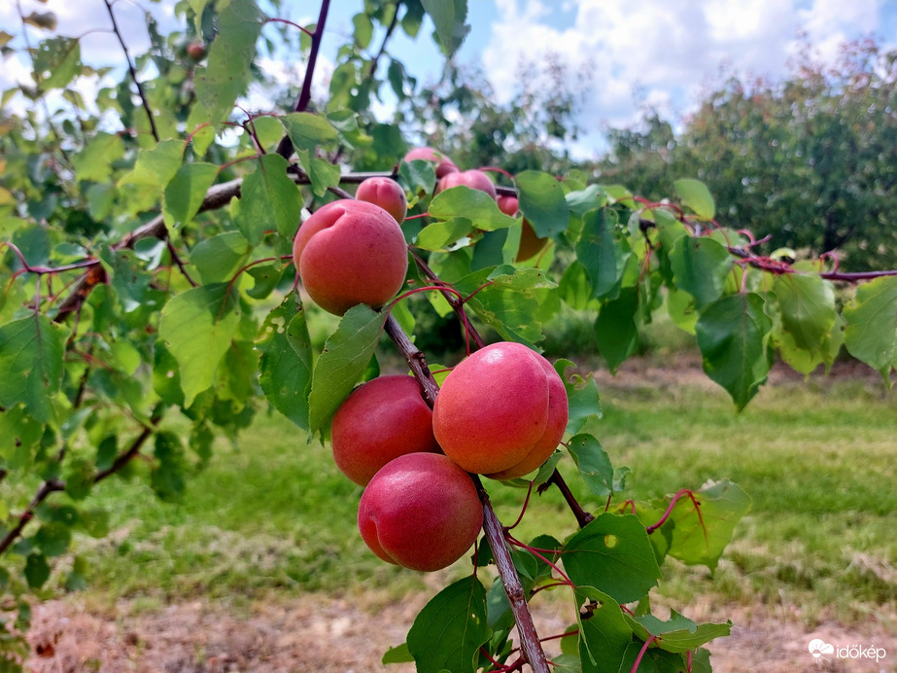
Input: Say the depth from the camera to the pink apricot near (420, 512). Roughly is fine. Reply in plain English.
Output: The camera is separated from the pink apricot near (420, 512) by 12 inches.
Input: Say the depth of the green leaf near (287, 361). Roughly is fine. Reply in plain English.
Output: The camera is separated from the green leaf near (287, 361) by 14 inches.
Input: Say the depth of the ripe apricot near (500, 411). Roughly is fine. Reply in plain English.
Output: The camera is separated from the ripe apricot near (500, 411) by 11 inches.
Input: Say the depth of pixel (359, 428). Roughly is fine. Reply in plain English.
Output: The camera is separated from pixel (359, 428) by 13 inches.
